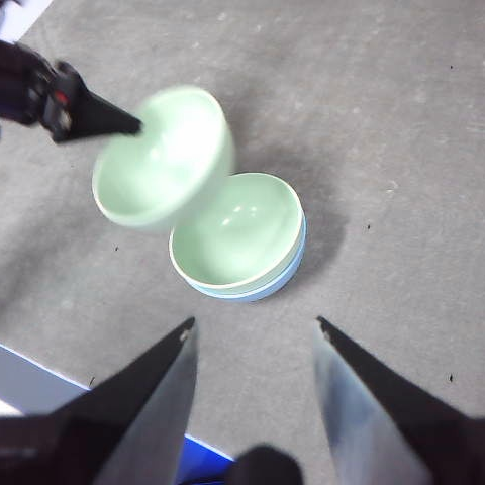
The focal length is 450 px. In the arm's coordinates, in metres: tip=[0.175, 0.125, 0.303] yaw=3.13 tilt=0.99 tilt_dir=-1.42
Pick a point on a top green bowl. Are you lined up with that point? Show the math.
Top green bowl: pixel (158, 176)
Going straight down, the gripper lands at: (341, 472)
Gap right in the image ≈ -0.152 m
Gap up in the image ≈ 0.265 m
Image right, in the arm's axes = (cos(yaw), sin(yaw)) = (cos(3.13), sin(3.13)) = (-1.000, 0.012)
Image up, in the arm's axes = (-sin(yaw), cos(yaw)) = (-0.012, -1.000)
Move = gap right · image right + gap up · image up = -0.152 · (-1.000, 0.012) + 0.265 · (-0.012, -1.000) = (0.149, -0.267) m
Goal = tip + move = (0.175, 0.125) + (0.149, -0.267) = (0.324, -0.142) m
Distance to move = √(0.149² + (-0.267)²) = 0.306 m
Lined up (within 0.02 m)? 0.306 ≥ 0.02, so no
